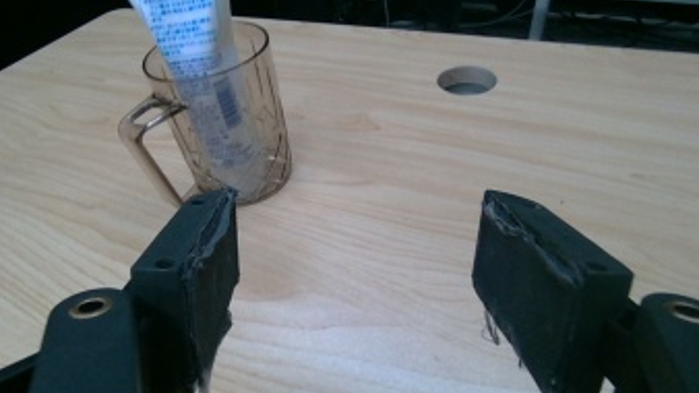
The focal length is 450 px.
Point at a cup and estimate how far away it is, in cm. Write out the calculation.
Position in the image: (218, 108)
Endpoints: (121, 136), (280, 105)
Size in pixels = √((280 - 121)² + (136 - 105)²) = 162 px
True size ≈ 9.5 cm
Distance from the camera = focal length · true size / size in pixels = 450 · 9.5 / 162 = 26.4 cm
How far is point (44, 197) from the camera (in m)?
0.35
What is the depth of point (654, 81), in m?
0.35
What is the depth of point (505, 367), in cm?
20.8
